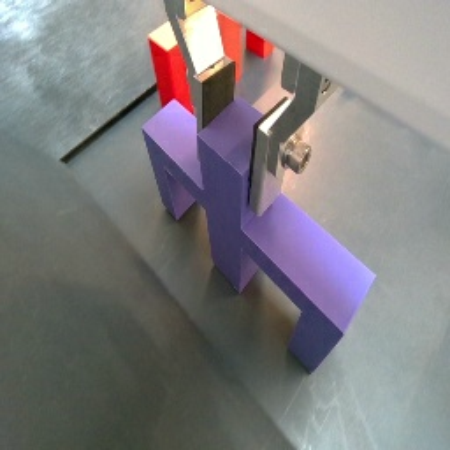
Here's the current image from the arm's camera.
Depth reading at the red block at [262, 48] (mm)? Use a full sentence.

From the look of it, the red block at [262, 48] is 335 mm from the camera.

